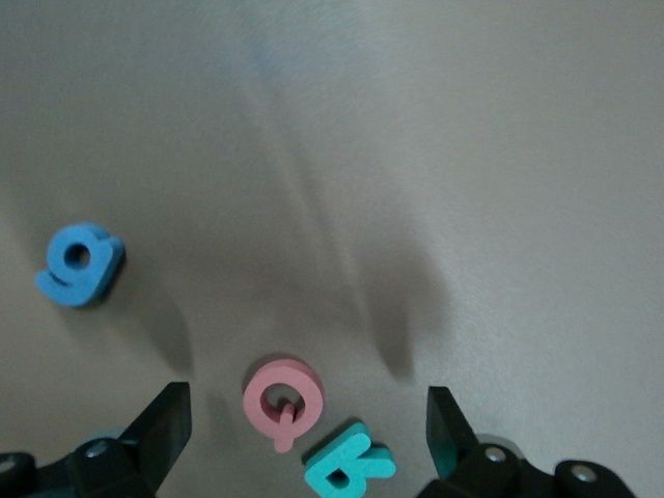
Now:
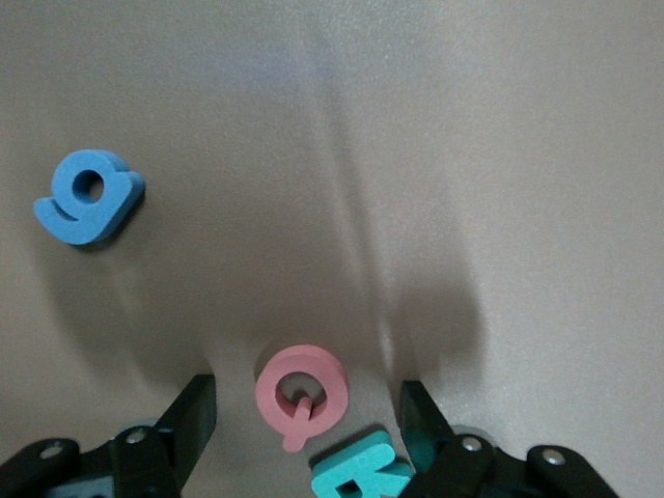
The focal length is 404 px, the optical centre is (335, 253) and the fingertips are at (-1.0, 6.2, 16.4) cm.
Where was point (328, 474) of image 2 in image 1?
[317, 466]
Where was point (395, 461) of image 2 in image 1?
[372, 446]
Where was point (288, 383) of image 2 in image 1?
[271, 393]
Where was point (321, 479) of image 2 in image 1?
[312, 472]
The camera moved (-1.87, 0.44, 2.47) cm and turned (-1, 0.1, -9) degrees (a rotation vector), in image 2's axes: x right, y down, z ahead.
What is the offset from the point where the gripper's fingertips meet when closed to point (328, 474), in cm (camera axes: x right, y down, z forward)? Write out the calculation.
Same point in image 1: (317, 466)
Lens distortion: small
With the camera's turn undone = (317, 466) rotated by (1, -0.1, 9) degrees = (284, 452)
Disparity in x = 284 - 328 = -44 px
Pixels from centre = 284 - 335 = -51 px
Depth = (focal length * move right - pixels from centre * move ahead) / disparity = (404 * (-1.87) - (-51) * 2.47) / (-44) = (-755.48 - (-125.97)) / (-44) = -629.51 / (-44) = 14.3 cm
Right of the camera = (x - centre x) * depth / focal length = (328 - 335) * 14.3 / 404 = -0.2 cm
Down from the camera = (y - centre y) * depth / focal length = (474 - 253) * 14.3 / 404 = 7.8 cm
From the fingertips = (right, down, depth) - fingertips = (-0.2, 7.8, 14.3) - (-1.0, 6.2, 16.4) = (0.8, 1.6, -2.1) cm
Between the fingers? maybe
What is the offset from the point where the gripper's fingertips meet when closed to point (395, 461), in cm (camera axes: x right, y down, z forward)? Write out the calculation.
Same point in image 1: (372, 446)
Lens distortion: small
With the camera's turn undone = (372, 446) rotated by (1, -0.1, 9) degrees = (341, 441)
Disparity in x = 341 - 395 = -54 px
Pixels from centre = 341 - 335 = 6 px
Depth = (focal length * move right - pixels from centre * move ahead) / disparity = (404 * (-1.87) - 6 * 2.47) / (-54) = (-755.48 - 14.82) / (-54) = -770.3 / (-54) = 14.3 cm
Right of the camera = (x - centre x) * depth / focal length = (395 - 335) * 14.3 / 404 = 2.1 cm
Down from the camera = (y - centre y) * depth / focal length = (461 - 253) * 14.3 / 404 = 7.4 cm
From the fingertips = (right, down, depth) - fingertips = (2.1, 7.4, 14.3) - (-1.0, 6.2, 16.4) = (3.1, 1.2, -2.1) cm
Between the fingers? maybe
